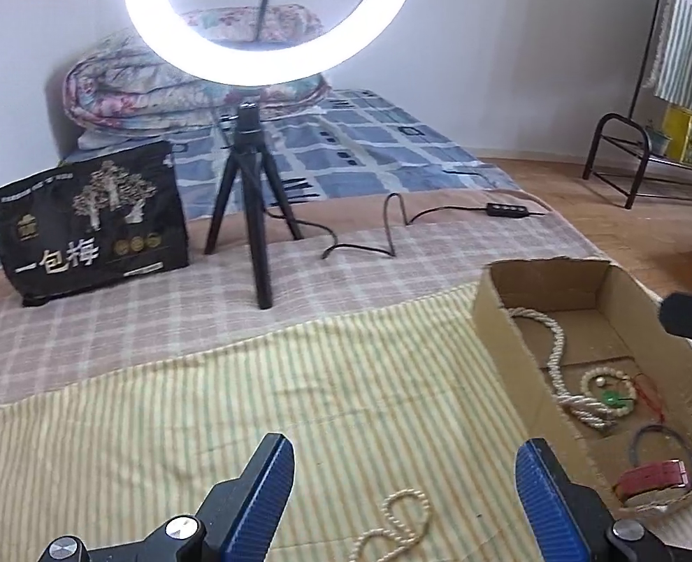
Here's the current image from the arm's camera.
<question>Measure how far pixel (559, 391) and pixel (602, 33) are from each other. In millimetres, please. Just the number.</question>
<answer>2108</answer>
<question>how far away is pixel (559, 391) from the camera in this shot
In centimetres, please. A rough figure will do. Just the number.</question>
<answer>32</answer>
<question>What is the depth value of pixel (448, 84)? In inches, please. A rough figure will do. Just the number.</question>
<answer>65</answer>
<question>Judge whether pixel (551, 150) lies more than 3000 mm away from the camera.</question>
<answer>nope</answer>
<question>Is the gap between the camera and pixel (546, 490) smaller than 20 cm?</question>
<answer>yep</answer>
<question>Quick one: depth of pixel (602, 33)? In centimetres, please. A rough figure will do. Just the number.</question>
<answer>158</answer>
